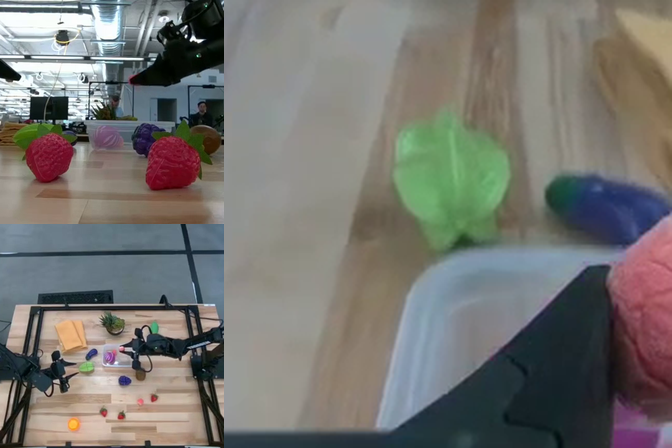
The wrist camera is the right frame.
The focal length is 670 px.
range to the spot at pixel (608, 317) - 3.5 inches
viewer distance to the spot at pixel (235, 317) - 11.4 inches
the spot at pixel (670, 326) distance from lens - 3.3 inches
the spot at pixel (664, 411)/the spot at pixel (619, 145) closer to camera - The spot at pixel (664, 411)
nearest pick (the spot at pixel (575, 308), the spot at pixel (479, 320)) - The spot at pixel (575, 308)
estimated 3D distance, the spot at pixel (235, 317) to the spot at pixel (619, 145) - 7.9 inches
